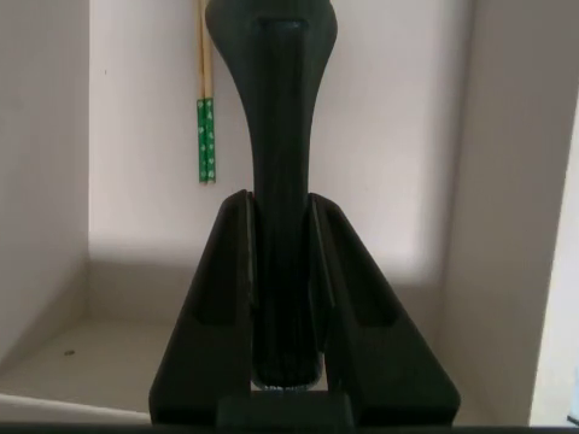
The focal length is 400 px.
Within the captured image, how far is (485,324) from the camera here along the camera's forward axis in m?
0.255

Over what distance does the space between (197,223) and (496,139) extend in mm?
220

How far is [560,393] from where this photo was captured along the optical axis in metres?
0.203

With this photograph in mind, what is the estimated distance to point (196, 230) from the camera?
0.319 m

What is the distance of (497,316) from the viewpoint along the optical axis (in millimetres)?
241

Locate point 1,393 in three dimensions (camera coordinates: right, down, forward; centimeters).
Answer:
(-16.7, 10.3, 21.2)

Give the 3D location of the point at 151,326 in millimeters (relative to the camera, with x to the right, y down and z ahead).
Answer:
(-113, 89, 313)

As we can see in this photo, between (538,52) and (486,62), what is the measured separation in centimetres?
6.2

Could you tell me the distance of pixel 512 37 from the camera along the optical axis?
0.243m

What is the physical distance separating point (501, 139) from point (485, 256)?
7.3 centimetres

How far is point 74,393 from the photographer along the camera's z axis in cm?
22.1

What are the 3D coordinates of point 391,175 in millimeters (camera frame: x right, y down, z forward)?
(73, -30, 293)

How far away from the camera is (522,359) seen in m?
0.214

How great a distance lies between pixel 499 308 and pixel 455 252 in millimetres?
73

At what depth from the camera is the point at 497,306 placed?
0.242 meters

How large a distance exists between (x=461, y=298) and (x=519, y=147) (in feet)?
0.373

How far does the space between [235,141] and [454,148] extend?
0.549 feet

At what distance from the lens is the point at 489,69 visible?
27.0 cm
